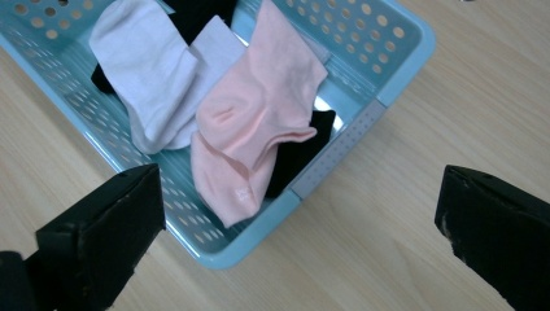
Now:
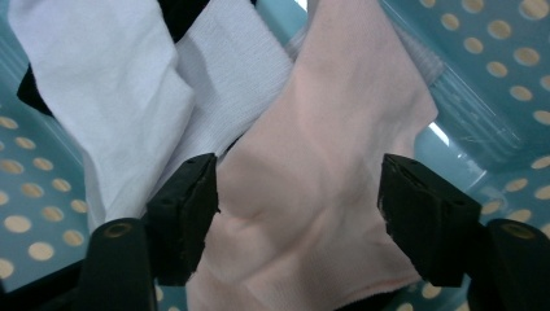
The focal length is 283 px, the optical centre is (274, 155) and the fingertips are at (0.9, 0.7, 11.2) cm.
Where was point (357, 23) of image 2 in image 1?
[276, 25]
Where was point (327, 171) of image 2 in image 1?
[265, 89]
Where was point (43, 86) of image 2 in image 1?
[107, 72]
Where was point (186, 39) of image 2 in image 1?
[191, 47]
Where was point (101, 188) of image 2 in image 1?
[141, 119]
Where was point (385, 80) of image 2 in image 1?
[293, 51]
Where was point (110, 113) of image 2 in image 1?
[148, 81]
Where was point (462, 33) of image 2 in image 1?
[331, 33]
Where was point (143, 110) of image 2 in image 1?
[168, 76]
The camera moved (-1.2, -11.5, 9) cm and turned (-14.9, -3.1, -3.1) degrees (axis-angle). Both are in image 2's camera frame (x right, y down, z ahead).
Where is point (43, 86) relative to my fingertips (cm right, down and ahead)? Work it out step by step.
In image 1: (107, 72)
Lens distortion: small
Corrected for the turn = (107, 72) rotated by (14.9, 3.1, 3.1) degrees = (115, -22)
Shift in y = -22 − 86 = -108 px
Pixels from centre = -22 − 155 = -177 px
Depth = (focal length × move down − pixels from centre × move ahead) ÷ shift = (283 × (-11.5) − (-177) × 9) ÷ (-108) = (-3254.5 − (-1593)) ÷ (-108) = -1661.5 ÷ (-108) = 15.4 cm
Right of the camera = (x − centre x) × depth ÷ focal length = (43 − 274) × 15.4 ÷ 283 = -12.6 cm
Down from the camera = (y − centre y) × depth ÷ focal length = (86 − 155) × 15.4 ÷ 283 = -3.8 cm
Offset = (right, down, depth) − fingertips = (-12.6, -3.8, 15.4) − (0.9, 0.7, 11.2) = (-13.5, -4.5, 4.2) cm
Between the fingers? no
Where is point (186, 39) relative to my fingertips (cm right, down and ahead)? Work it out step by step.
In image 1: (191, 47)
Lens distortion: small
Corrected for the turn = (191, 47) rotated by (14.9, 3.1, 3.1) degrees = (205, -51)
Shift in y = -51 − 39 = -90 px
Pixels from centre = -51 − 155 = -206 px
Depth = (focal length × move down − pixels from centre × move ahead) ÷ shift = (283 × (-11.5) − (-206) × 9) ÷ (-90) = (-3254.5 − (-1854)) ÷ (-90) = -1400.5 ÷ (-90) = 15.6 cm
Right of the camera = (x − centre x) × depth ÷ focal length = (186 − 274) × 15.6 ÷ 283 = -4.9 cm
Down from the camera = (y − centre y) × depth ÷ focal length = (39 − 155) × 15.6 ÷ 283 = -6.4 cm
Offset = (right, down, depth) − fingertips = (-4.9, -6.4, 15.6) − (0.9, 0.7, 11.2) = (-5.8, -7.1, 4.4) cm
Between the fingers? no
